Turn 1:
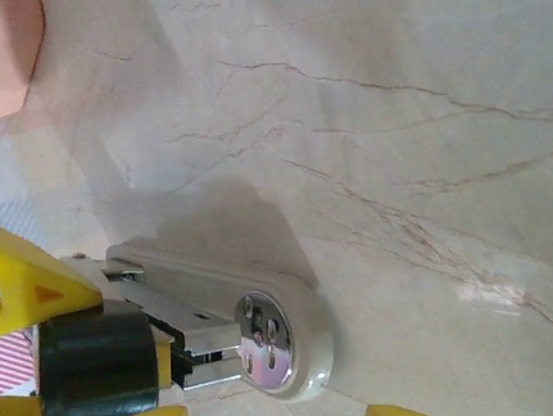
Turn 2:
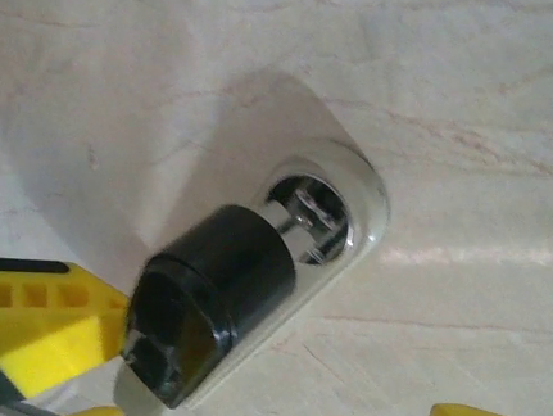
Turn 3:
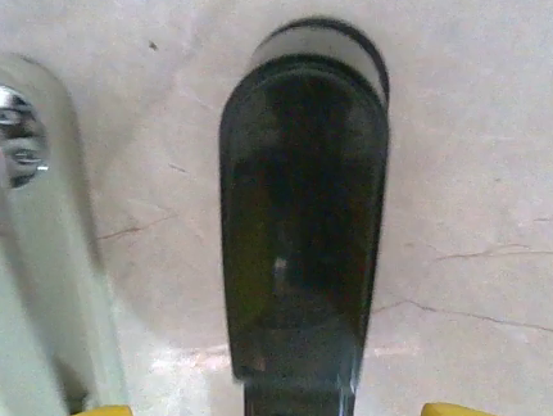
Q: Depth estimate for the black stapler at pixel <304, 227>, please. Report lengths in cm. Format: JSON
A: {"estimate_cm": 8.4}
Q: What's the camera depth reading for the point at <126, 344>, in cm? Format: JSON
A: {"estimate_cm": 16.0}
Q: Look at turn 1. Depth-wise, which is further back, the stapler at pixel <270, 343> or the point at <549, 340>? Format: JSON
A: {"estimate": "stapler at pixel <270, 343>"}
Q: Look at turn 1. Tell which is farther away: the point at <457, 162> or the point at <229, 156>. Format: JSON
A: {"estimate": "point at <229, 156>"}
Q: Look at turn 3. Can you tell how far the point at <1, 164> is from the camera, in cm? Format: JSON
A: {"estimate_cm": 13.9}
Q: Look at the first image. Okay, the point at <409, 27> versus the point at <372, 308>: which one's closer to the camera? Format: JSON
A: {"estimate": "point at <409, 27>"}
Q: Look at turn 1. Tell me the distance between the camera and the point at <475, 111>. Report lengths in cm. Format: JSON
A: {"estimate_cm": 8.8}
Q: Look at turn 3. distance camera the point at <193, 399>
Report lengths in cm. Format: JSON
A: {"estimate_cm": 16.4}
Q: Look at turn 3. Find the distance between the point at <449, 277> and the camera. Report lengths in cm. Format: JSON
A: {"estimate_cm": 14.5}
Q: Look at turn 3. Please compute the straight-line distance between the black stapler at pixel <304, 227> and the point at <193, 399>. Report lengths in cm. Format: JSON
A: {"estimate_cm": 10.6}
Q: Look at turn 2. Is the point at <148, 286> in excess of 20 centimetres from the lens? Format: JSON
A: {"estimate": false}
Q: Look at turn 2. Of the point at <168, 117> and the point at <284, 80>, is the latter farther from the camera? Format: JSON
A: {"estimate": false}
